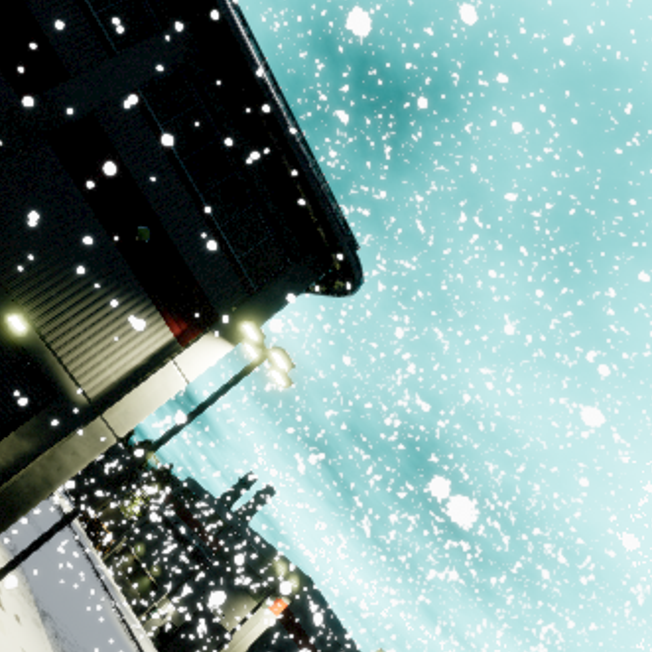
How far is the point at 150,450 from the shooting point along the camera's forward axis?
17.7 m

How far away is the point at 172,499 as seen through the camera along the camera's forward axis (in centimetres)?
6347

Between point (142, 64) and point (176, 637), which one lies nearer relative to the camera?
point (142, 64)

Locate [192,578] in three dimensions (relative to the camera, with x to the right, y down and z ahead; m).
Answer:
(-11.27, 20.45, 52.90)

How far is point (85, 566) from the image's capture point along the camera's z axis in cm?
4595

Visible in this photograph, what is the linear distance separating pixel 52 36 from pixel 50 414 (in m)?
10.1

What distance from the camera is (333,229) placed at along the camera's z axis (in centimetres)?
1984

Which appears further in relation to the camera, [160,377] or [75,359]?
[160,377]

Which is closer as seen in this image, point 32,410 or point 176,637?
point 32,410

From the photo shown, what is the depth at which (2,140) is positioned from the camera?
49.7 feet

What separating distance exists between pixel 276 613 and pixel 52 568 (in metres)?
19.0

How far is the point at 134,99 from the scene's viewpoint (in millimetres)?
8199

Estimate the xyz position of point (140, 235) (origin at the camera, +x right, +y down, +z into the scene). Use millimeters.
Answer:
(-5344, -2628, 17514)

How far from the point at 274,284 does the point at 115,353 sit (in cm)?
541

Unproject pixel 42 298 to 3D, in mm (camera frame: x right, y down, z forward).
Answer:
(-7628, -780, 16382)

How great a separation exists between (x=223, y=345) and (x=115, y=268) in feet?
13.3

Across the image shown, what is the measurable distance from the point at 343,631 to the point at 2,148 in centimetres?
4428

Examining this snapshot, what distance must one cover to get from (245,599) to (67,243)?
128 feet

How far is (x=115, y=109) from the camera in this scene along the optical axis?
55.1ft

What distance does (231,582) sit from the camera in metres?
50.5

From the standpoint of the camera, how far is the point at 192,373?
18.9m
